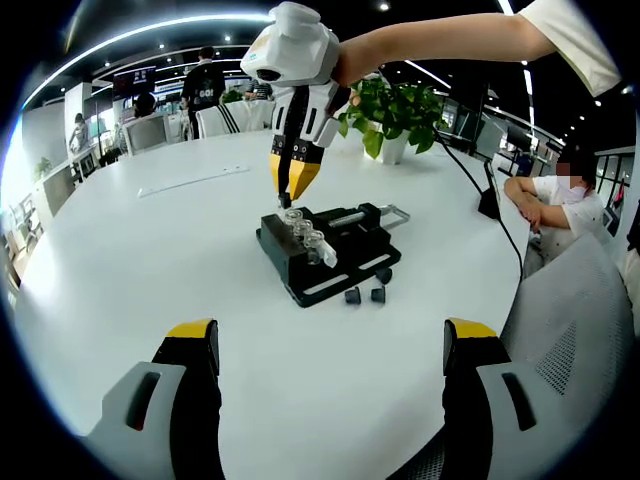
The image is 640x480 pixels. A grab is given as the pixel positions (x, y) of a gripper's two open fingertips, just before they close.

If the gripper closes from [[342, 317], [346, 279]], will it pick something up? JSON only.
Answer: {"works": false, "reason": "slips"}

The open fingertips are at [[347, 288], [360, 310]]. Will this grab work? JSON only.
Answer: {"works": true}

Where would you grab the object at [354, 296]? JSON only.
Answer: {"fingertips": [[345, 315], [359, 282]]}

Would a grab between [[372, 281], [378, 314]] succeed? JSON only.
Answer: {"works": true}

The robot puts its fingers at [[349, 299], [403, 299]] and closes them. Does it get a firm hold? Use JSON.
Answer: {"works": false, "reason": "blocked"}

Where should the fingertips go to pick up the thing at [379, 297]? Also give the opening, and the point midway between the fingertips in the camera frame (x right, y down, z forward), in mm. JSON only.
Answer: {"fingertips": [[374, 282], [381, 313]], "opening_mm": 43, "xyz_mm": [56, 70, 216]}

